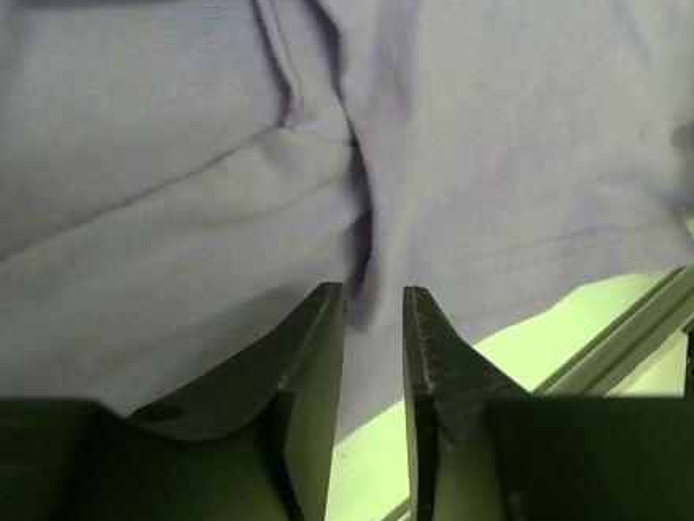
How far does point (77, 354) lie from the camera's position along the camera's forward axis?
136mm

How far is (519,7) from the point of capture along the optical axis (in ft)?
0.616

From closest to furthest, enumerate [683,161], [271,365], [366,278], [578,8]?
[271,365] < [366,278] < [578,8] < [683,161]

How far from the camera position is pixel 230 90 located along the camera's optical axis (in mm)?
141

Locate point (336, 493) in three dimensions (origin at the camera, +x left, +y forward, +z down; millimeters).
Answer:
(3, 203, 74)

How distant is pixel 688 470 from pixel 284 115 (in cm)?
13.3

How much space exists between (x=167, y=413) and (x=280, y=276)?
90mm

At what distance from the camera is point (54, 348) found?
0.133 metres

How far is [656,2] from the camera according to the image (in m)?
0.228

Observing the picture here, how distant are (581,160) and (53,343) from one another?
7.21 inches

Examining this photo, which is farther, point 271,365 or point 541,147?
point 541,147

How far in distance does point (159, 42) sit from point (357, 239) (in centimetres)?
7.4

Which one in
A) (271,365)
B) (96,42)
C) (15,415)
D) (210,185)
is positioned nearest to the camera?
(15,415)

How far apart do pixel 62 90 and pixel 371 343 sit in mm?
110

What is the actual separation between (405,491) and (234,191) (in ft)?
0.438

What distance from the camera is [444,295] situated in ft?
0.669

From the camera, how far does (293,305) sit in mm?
169

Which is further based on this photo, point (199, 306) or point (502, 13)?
point (502, 13)

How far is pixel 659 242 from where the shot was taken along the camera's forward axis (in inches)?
10.64

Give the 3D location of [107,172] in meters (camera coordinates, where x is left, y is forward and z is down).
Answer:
(0.049, 0.131, -0.018)

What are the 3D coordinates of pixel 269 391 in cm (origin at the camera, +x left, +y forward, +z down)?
(1.0, 8.4, 1.7)

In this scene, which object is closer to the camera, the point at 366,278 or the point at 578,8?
the point at 366,278

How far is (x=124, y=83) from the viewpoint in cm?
12.8
